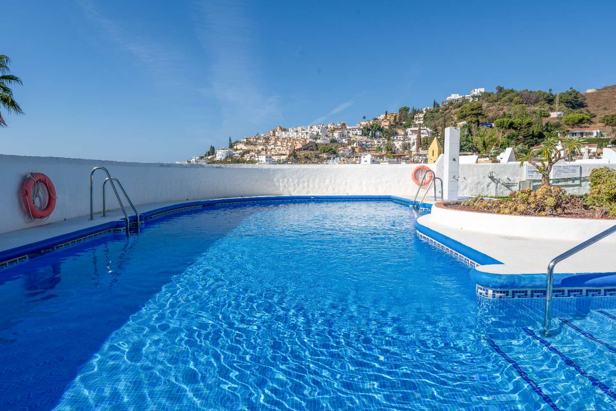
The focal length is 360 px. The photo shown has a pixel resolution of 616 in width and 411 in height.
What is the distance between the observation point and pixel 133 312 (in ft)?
11.4

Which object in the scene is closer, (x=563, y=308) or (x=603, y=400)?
(x=603, y=400)

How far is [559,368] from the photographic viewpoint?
2.48 m

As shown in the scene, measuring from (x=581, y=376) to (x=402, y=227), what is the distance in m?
5.56

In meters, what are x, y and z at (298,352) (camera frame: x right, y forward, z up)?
(-0.08, 2.77, -1.15)

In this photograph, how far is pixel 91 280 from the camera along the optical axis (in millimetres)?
4469

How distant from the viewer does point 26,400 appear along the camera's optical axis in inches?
84.1

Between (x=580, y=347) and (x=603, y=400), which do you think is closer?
(x=603, y=400)

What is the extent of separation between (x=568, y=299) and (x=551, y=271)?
1.16 meters

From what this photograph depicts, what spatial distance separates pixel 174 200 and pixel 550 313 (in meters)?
11.4

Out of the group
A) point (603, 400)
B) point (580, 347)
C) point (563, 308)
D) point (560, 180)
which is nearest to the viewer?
point (603, 400)

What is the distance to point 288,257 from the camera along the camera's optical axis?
552 centimetres

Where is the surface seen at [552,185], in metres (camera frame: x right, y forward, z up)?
(8.23, 11.98, 0.67)

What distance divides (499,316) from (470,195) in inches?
414

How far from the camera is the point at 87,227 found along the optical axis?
663 cm

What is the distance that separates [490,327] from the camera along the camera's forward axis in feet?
10.3

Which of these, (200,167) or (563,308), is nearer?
(563,308)

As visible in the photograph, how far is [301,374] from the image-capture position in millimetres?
2486

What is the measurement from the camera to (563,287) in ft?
11.7

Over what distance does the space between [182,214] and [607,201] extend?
10.0 meters

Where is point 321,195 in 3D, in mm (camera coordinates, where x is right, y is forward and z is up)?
(553, 14305, 388)

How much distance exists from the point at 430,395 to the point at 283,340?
122 cm

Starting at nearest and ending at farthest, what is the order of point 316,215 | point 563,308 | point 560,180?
1. point 563,308
2. point 316,215
3. point 560,180
